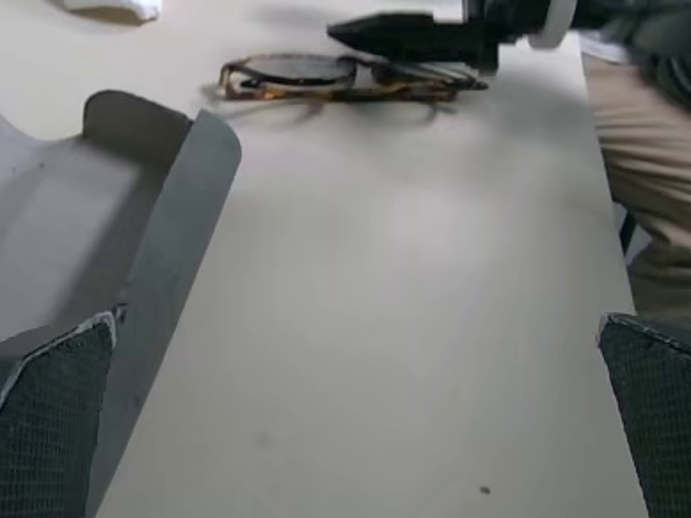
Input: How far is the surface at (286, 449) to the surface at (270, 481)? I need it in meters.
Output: 0.010m
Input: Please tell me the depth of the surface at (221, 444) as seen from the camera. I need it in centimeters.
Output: 17.3cm
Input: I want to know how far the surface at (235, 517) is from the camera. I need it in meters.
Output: 0.160m
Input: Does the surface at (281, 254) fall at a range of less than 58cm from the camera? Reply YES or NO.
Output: YES
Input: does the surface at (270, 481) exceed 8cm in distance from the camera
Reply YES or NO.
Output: YES
